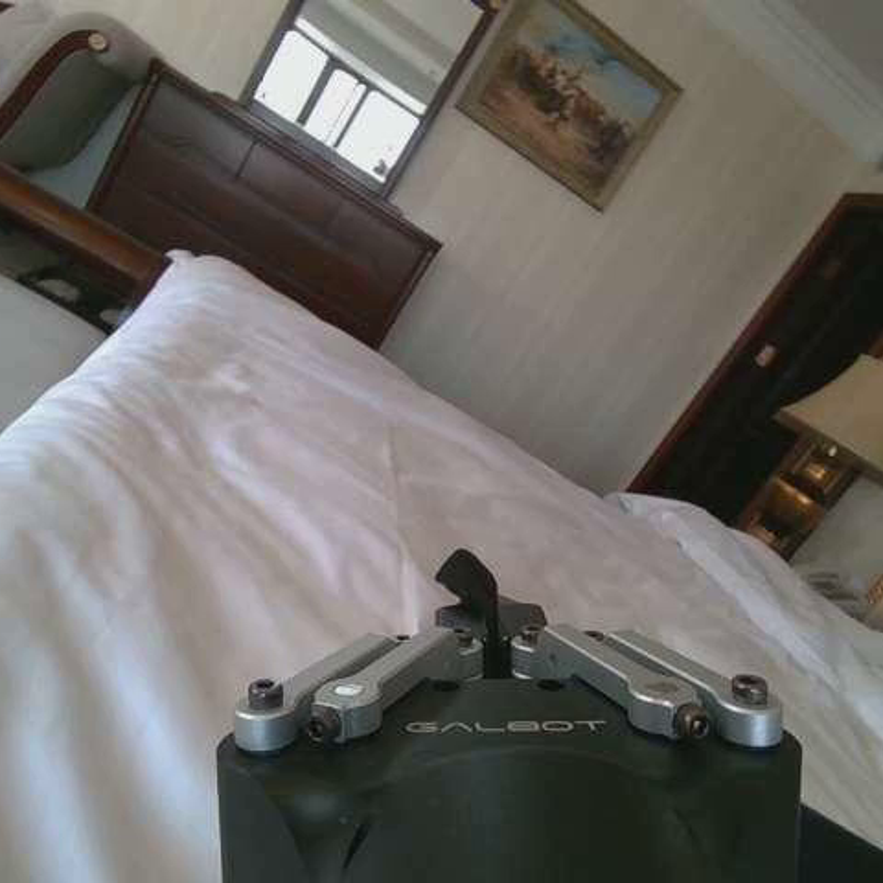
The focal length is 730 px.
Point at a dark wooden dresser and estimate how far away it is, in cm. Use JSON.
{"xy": [203, 179], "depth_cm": 253.5}
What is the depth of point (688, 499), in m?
3.671
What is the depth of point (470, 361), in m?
3.414
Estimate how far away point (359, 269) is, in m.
2.727
